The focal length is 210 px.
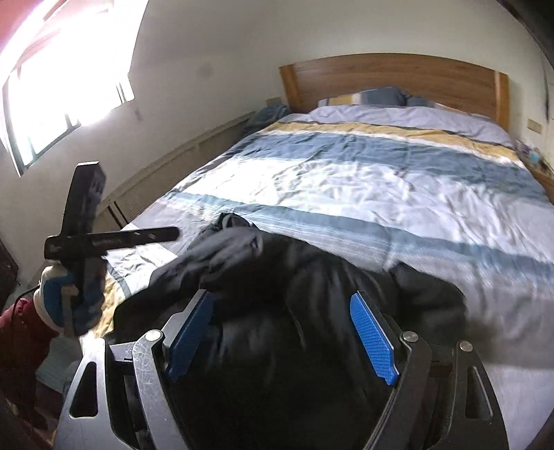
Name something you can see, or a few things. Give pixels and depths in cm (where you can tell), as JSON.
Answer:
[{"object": "wooden headboard", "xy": [398, 80], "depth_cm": 102.2}, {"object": "bright window", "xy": [52, 87]}]

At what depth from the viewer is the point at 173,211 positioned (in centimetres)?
71.0

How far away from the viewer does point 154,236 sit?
21.1 centimetres

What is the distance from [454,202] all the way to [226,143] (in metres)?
1.800

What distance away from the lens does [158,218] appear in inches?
27.22

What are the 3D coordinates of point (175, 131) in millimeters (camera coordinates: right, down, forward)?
(-797, -776, 1314)

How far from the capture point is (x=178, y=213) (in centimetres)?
68.4

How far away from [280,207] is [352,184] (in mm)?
217

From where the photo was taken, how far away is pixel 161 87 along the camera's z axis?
1073 mm

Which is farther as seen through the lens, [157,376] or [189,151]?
[189,151]

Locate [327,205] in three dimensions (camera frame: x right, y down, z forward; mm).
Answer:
(112, -76, 529)

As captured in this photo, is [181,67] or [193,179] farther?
[181,67]

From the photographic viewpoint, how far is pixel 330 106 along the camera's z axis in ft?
4.072

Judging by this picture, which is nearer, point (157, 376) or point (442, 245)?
point (157, 376)

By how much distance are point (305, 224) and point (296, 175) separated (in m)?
0.270

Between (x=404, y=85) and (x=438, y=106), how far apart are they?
0.280 meters

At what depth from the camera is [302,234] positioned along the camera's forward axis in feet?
1.539

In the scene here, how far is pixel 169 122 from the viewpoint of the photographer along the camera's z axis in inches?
49.03
